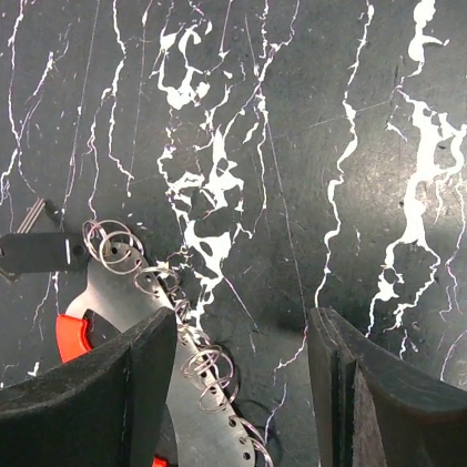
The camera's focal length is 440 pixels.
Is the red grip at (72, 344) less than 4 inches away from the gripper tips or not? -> Nope.
